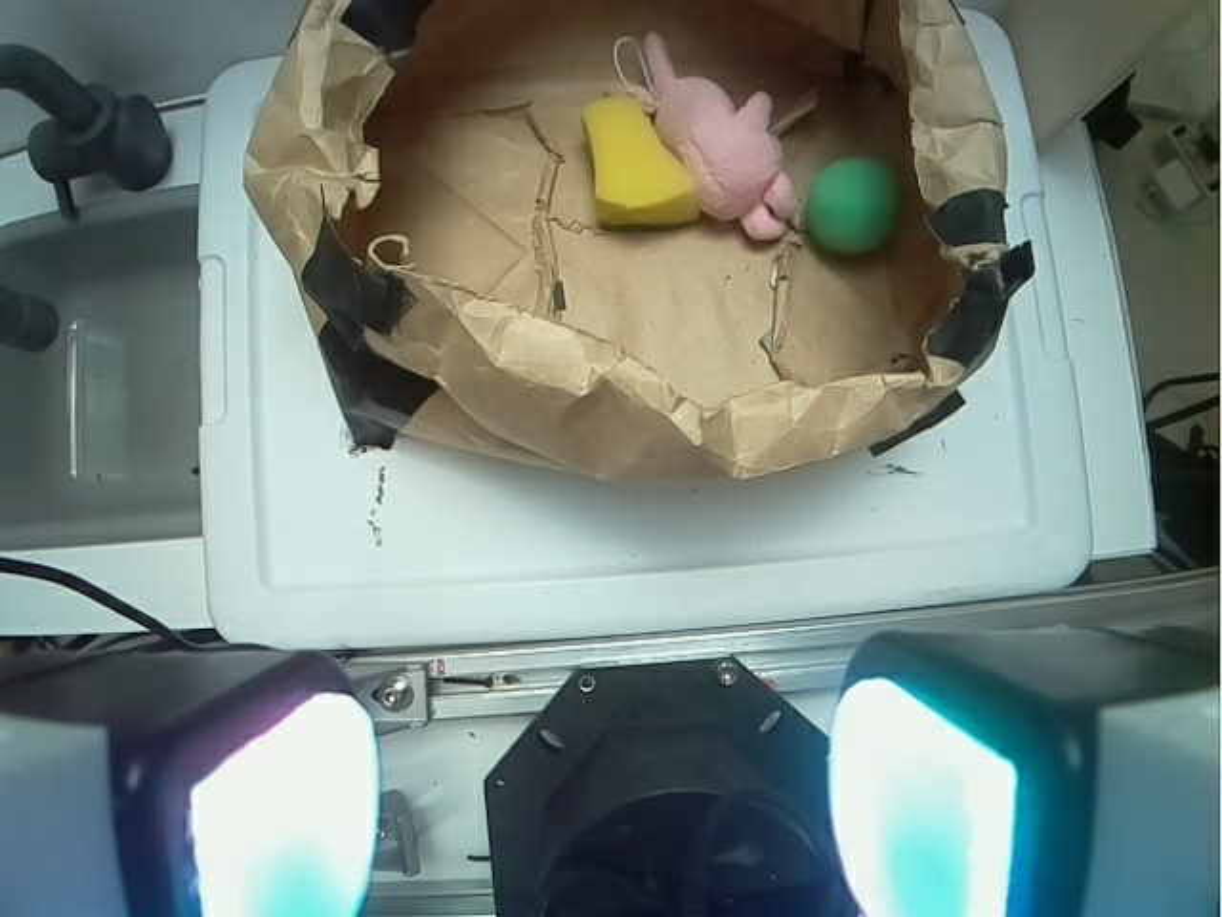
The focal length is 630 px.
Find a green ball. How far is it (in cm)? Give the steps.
Location: (850, 203)
Opposite edges: (848, 157), (848, 255)
Size in the image = 255 - 157 = 98 px
Actual size: about 4.1 cm
Distance = focal length * actual size / size in the image = 630 * 4.1 / 98 = 26.4 cm
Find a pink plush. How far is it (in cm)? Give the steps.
Location: (720, 144)
Opposite edges: (669, 147), (769, 122)
Size in the image = sqrt((769 - 669)^2 + (147 - 122)^2) = 103 px
Actual size: about 4.3 cm
Distance = focal length * actual size / size in the image = 630 * 4.3 / 103 = 26.3 cm
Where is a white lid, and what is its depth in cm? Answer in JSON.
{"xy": [631, 537], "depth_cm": 28.2}
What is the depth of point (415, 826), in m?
0.27
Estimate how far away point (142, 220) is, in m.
0.31
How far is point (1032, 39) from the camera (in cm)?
27.0
